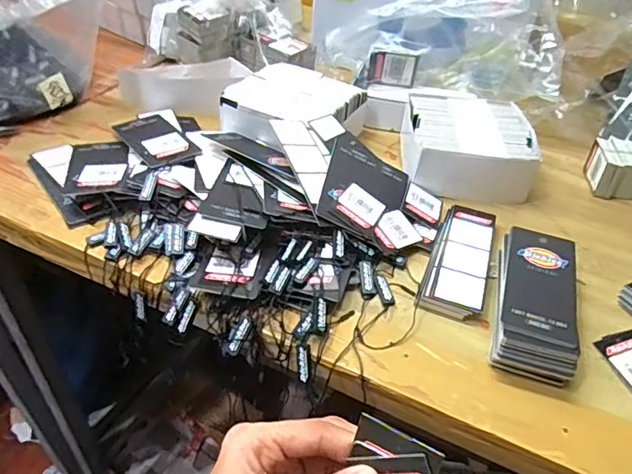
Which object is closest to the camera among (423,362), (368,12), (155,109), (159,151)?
(423,362)

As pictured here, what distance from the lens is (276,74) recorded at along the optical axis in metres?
0.557

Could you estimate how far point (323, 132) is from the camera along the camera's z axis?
47.8 centimetres

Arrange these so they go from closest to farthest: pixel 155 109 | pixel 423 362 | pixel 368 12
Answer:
pixel 423 362 < pixel 155 109 < pixel 368 12

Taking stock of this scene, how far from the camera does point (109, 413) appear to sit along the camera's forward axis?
2.857 ft

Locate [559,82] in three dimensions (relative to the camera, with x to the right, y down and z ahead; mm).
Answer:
(279, -177, 583)

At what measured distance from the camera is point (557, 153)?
56.9 cm

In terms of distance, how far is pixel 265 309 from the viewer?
0.366 metres

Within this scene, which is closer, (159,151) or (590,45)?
(159,151)

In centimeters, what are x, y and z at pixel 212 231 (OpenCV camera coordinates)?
(-7.4, -0.4, 38.2)

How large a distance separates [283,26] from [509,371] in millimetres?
459

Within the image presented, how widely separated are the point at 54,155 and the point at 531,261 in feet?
1.409

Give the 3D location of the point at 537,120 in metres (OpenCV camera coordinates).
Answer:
(0.255, -0.133, 0.587)

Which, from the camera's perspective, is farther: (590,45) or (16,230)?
(590,45)

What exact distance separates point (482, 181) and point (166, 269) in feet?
0.947

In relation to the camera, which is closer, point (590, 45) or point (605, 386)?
point (605, 386)

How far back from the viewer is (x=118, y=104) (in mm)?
592

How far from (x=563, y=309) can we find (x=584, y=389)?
55mm

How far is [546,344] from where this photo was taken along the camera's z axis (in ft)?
1.088

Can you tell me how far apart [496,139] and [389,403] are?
0.892 feet

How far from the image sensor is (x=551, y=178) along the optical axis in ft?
1.743

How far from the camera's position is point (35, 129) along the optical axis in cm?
54.3

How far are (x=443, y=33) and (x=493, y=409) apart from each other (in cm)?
46.4
